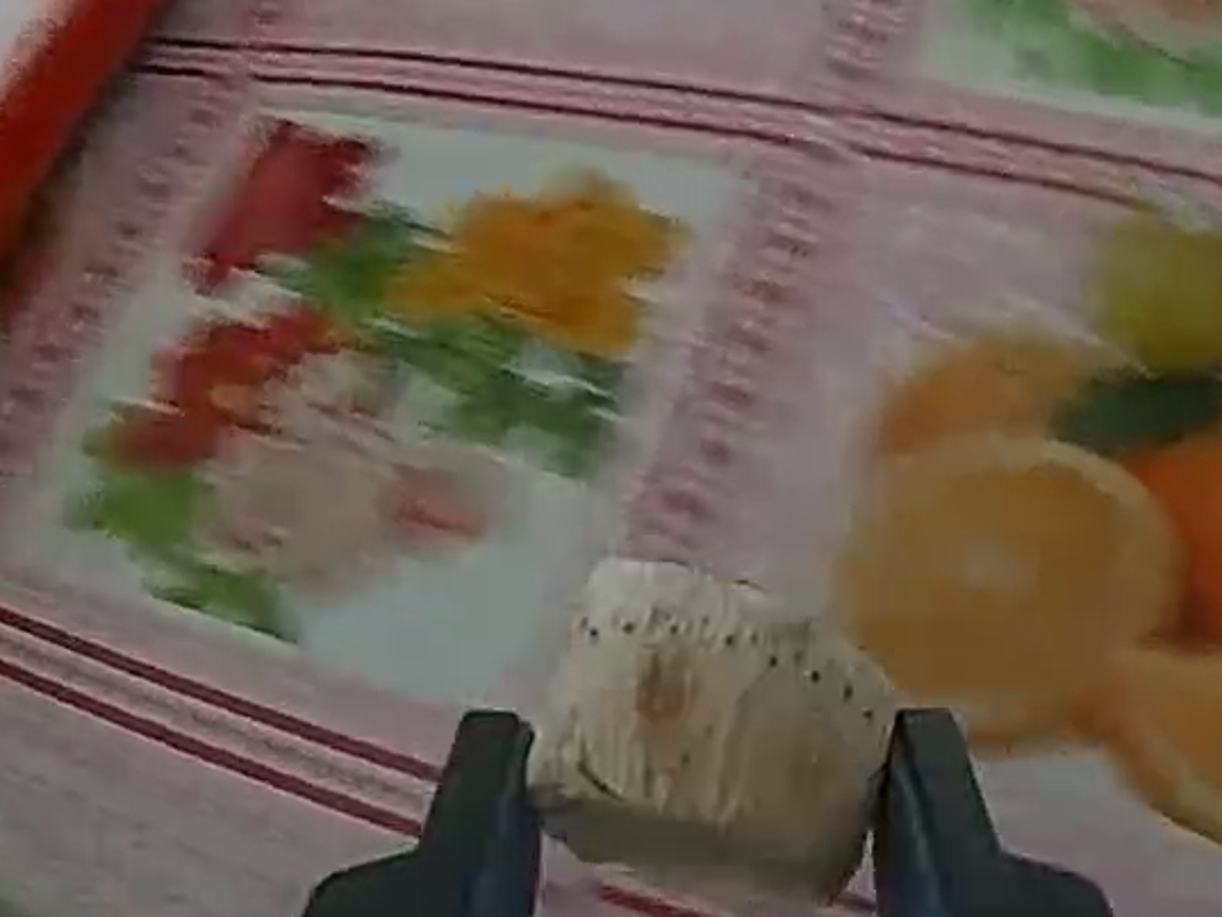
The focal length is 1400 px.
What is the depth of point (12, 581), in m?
0.206
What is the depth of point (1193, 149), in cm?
21.6
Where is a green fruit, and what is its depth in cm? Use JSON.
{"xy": [1173, 276], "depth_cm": 18.5}
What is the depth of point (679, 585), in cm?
10.9
